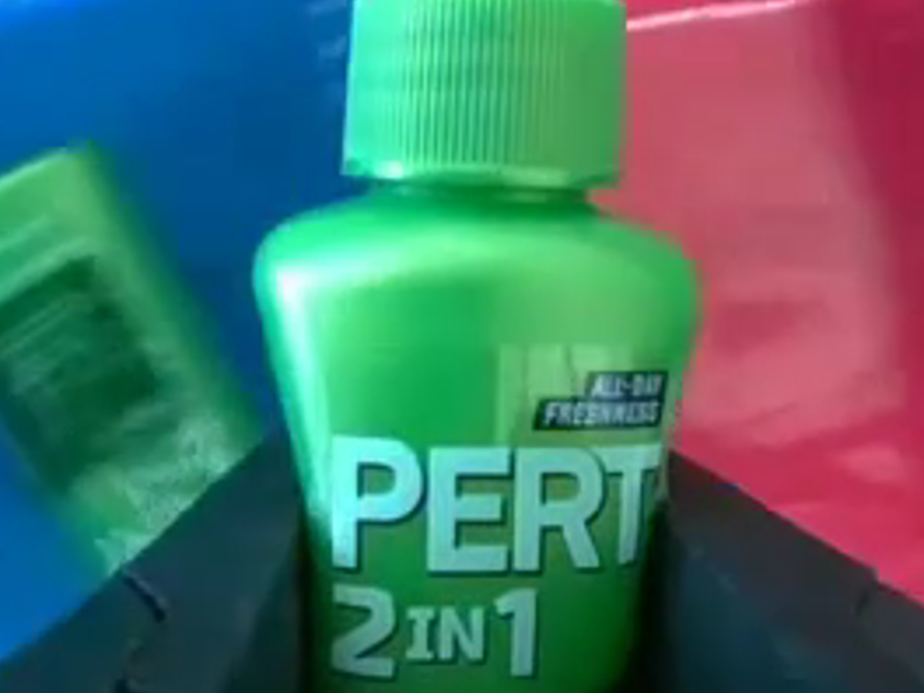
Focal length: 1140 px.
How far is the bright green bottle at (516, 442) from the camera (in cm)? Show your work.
Actual size ≈ 2.6 cm
Edges: (295, 442), (666, 442)
Apparent size = 666 - 295 = 371 px
Distance = focal length × actual size / apparent size = 1140 × 2.6 / 371 = 8.0 cm
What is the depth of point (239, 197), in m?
0.221
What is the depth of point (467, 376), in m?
0.076
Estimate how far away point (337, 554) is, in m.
0.079
